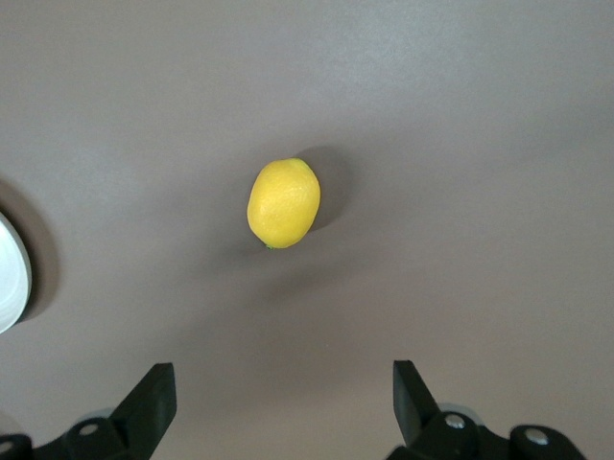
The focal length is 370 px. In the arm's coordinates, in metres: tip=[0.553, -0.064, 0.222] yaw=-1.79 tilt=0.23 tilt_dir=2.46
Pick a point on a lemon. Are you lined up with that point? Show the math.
Lemon: pixel (284, 198)
Going straight down, the gripper lands at: (318, 219)
Error right in the image ≈ -0.025 m
Error up in the image ≈ 0.035 m
Image right, in the arm's axes = (cos(yaw), sin(yaw)) = (cos(-1.79), sin(-1.79)) = (-0.217, -0.976)
Image up, in the arm's axes = (-sin(yaw), cos(yaw)) = (0.976, -0.217)
Move = error right × image right + error up × image up = -0.025 × (-0.217, -0.976) + 0.035 × (0.976, -0.217) = (0.040, 0.017) m
New position = tip + move = (0.553, -0.064) + (0.040, 0.017) = (0.593, -0.047) m
Length of the move = √(0.040² + 0.017²) = 0.043 m
Lined up (within 0.02 m)? 0.043 ≥ 0.02, so no
